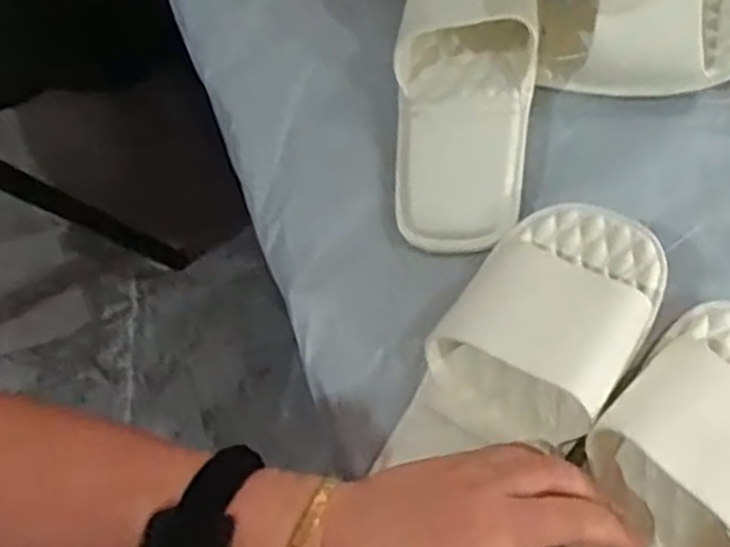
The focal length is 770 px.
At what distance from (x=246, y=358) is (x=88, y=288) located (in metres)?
0.271

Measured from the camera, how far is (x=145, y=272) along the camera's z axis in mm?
1267

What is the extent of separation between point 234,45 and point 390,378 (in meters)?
0.281

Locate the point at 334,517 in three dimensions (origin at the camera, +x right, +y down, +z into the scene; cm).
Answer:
(-1.0, 11.1, 38.0)

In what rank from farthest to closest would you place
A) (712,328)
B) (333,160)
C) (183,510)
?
1. (333,160)
2. (712,328)
3. (183,510)

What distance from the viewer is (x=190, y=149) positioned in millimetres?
1102

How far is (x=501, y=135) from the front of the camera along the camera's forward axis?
460mm

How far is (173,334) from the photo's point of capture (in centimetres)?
125.6

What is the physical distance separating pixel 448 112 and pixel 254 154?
0.456 ft

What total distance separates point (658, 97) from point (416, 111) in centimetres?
16.3

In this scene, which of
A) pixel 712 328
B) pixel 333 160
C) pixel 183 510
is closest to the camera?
pixel 183 510

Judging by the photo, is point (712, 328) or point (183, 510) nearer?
point (183, 510)

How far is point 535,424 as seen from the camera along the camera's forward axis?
0.409 meters

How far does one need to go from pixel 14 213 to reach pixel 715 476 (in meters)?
1.200

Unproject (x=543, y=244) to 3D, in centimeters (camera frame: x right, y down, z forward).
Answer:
(10.2, -1.6, 43.0)

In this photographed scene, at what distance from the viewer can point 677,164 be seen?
46.9 centimetres

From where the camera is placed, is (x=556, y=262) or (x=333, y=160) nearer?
(x=556, y=262)

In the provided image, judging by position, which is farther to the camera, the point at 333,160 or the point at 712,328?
the point at 333,160

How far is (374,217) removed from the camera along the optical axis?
49.9 centimetres

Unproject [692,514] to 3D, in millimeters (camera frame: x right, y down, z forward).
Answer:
(162, 120, 372)

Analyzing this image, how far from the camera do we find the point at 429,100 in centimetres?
50.0

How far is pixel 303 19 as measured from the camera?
0.570 meters

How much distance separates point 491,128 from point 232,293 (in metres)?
0.827
